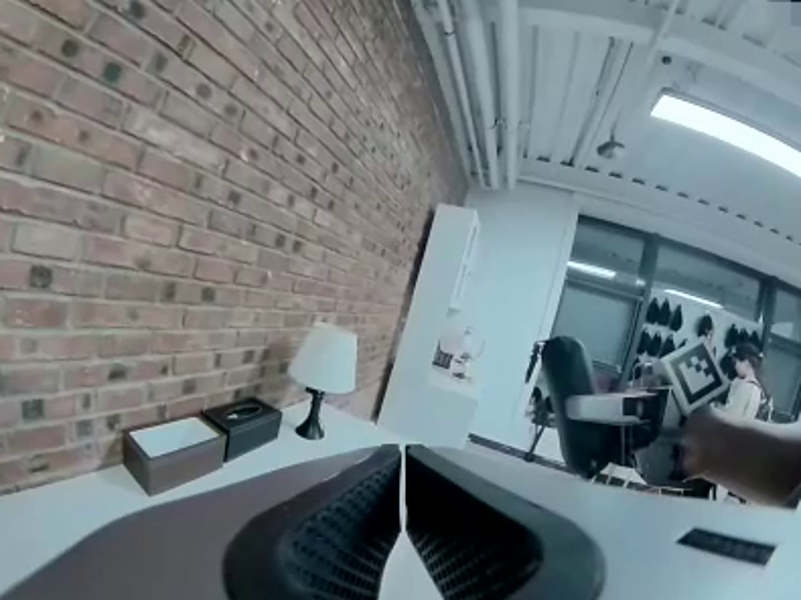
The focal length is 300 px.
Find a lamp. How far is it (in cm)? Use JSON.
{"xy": [323, 363], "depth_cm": 87.6}
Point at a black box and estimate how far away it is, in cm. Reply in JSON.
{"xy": [250, 420], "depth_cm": 74.2}
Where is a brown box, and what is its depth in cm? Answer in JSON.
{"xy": [169, 453], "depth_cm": 49.6}
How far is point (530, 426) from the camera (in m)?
2.647
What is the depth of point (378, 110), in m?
1.155
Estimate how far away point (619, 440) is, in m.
0.287
